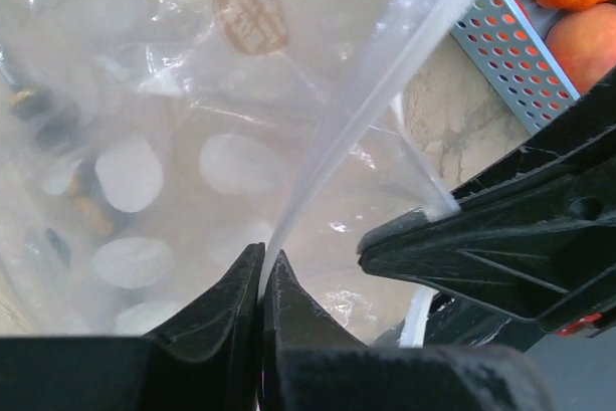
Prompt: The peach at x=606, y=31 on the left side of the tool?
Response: No.

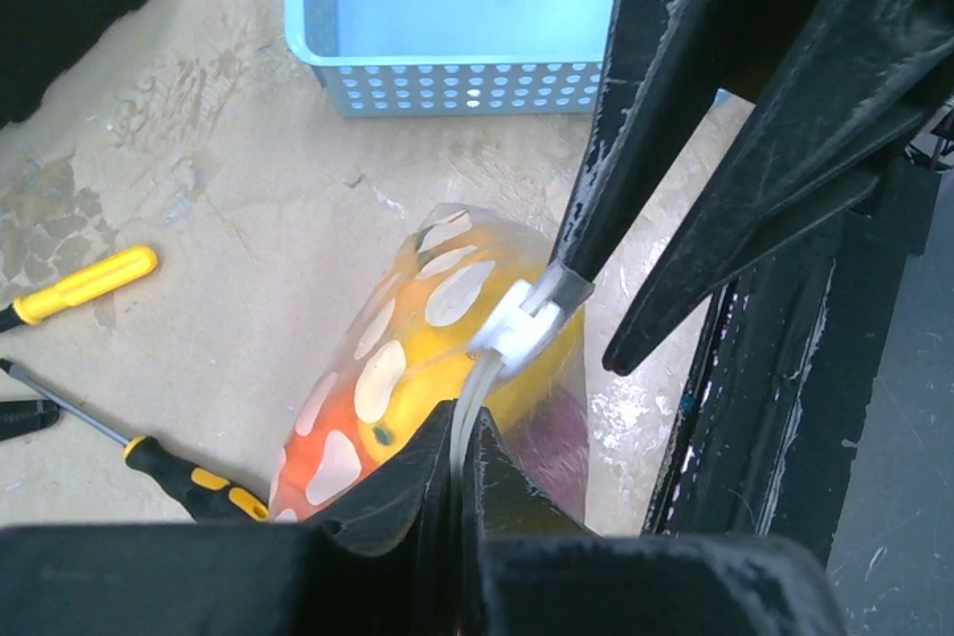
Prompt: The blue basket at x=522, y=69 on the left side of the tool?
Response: No.

